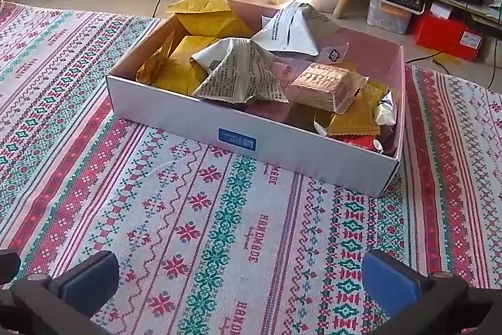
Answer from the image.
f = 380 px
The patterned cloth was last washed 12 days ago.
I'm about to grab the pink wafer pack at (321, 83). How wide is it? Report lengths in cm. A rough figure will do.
approx. 5 cm

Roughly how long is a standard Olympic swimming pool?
A standard Olympic swimming pool is 50 metres long.

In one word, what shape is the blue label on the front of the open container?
Rectangular

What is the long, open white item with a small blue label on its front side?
A cardboard box

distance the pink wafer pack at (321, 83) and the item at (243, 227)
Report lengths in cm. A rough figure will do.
approx. 13 cm

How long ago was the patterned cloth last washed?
12 days ago

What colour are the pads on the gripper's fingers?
The pads on the gripper's fingers are blue.

